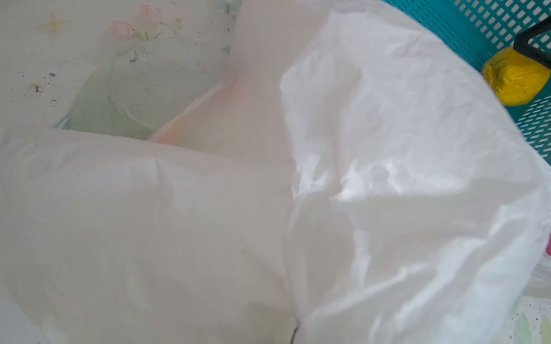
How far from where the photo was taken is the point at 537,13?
34.7 cm

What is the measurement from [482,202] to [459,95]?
33mm

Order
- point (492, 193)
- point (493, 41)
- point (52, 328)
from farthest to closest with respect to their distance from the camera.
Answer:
1. point (493, 41)
2. point (52, 328)
3. point (492, 193)

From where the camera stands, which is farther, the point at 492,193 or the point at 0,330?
the point at 0,330

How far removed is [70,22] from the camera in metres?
0.38

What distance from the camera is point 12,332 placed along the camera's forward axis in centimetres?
29.2

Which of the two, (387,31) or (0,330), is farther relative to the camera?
(0,330)

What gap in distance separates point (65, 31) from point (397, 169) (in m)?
0.43

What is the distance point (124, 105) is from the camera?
1.169ft

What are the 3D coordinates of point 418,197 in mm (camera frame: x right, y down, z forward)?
(37, 6, 73)

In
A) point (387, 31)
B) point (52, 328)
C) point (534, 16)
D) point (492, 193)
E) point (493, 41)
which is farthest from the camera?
point (493, 41)

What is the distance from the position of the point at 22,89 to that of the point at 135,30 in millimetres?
130

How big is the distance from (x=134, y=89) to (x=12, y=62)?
127 mm

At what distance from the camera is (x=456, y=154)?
0.250 ft

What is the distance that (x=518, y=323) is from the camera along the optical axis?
0.31 metres

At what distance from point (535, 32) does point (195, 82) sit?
377 mm

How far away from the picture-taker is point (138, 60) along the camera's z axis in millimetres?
373

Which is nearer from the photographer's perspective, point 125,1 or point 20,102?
point 20,102

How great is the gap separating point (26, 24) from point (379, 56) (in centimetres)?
43.9

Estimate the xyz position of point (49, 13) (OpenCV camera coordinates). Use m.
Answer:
(-0.258, -0.172, 0.384)

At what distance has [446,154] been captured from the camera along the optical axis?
76 mm

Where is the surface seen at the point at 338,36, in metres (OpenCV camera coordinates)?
(0.021, -0.041, 0.096)

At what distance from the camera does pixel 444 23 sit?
1.363 feet
